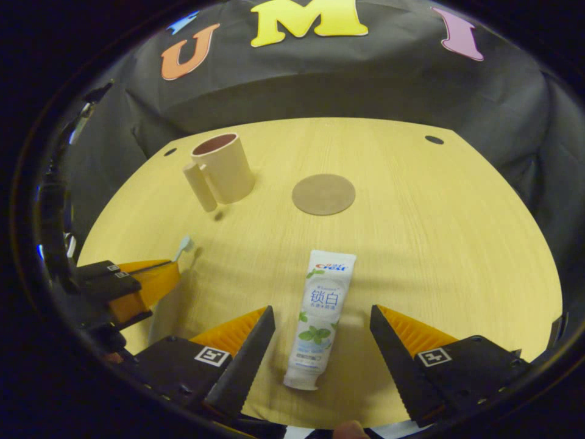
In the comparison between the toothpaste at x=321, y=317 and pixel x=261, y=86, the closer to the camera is the toothpaste at x=321, y=317.
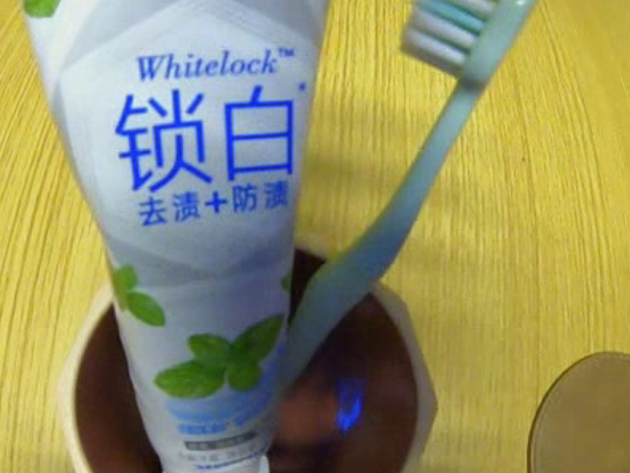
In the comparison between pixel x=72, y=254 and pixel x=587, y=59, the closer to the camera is pixel x=72, y=254.
